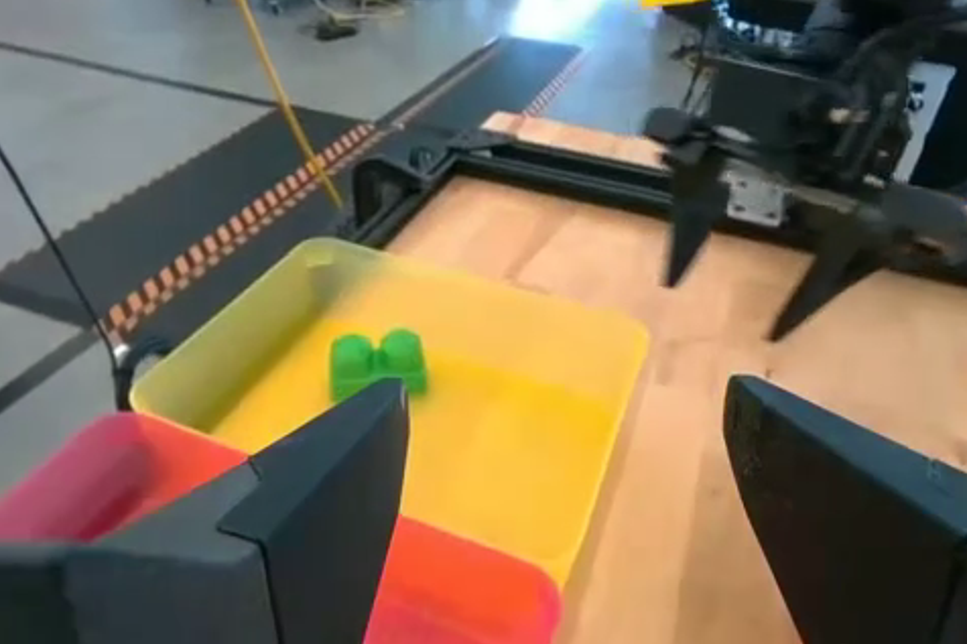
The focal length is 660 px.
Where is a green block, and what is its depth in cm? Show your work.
Pixel: (362, 364)
Edges: (330, 368), (423, 361)
Span in the image = sqrt((423 - 330)**2 + (368 - 361)**2) = 93 px
True span ~ 6.0 cm
Distance from the camera = focal length * true span / span in the image = 660 * 6.0 / 93 = 42.6 cm
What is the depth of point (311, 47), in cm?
359.4
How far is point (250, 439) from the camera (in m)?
0.407
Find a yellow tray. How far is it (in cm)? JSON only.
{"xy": [533, 356], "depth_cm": 45.8}
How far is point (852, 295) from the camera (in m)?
0.567
